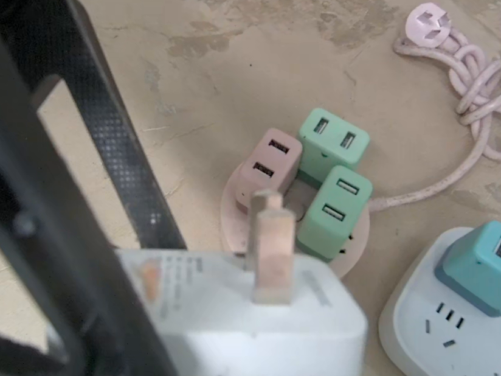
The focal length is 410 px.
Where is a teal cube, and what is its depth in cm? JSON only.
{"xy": [334, 140], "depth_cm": 24.9}
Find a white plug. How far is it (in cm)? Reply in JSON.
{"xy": [500, 369], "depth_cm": 23.2}
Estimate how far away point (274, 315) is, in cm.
6.8
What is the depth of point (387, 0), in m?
0.40
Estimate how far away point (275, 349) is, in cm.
6.3
